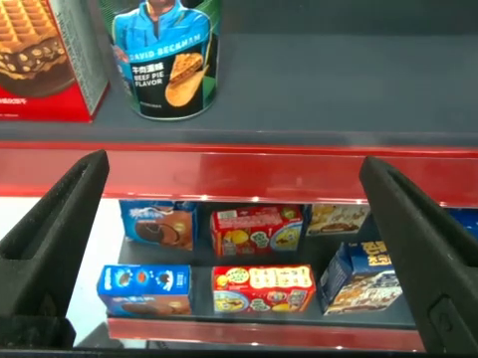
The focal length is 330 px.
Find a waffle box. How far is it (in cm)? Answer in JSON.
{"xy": [7, 53], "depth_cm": 18.0}
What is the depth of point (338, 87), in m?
0.237
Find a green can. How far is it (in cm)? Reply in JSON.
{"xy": [162, 30], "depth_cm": 17.2}
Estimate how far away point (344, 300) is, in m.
0.460
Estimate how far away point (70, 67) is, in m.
0.186
